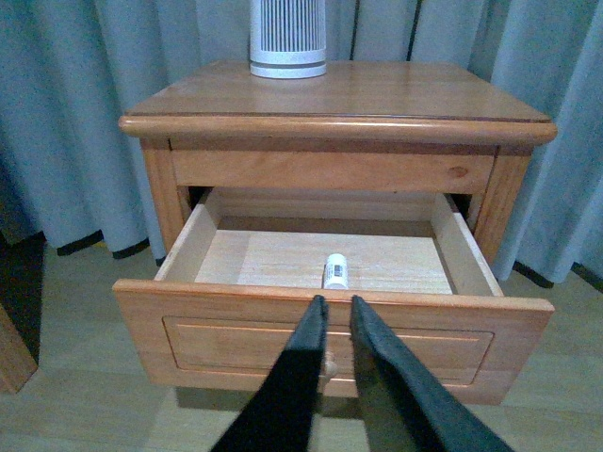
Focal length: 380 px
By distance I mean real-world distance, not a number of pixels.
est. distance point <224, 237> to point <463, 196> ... 34.3 centimetres.
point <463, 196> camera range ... 49.8 centimetres.
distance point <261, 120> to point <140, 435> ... 52.1 centimetres.
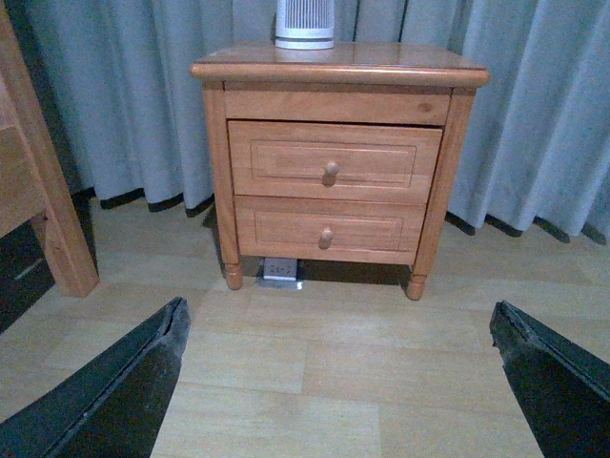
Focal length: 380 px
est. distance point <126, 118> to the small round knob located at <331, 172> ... 66.4 centimetres.
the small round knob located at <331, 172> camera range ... 67.2 centimetres.
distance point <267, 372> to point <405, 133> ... 48.3 centimetres.
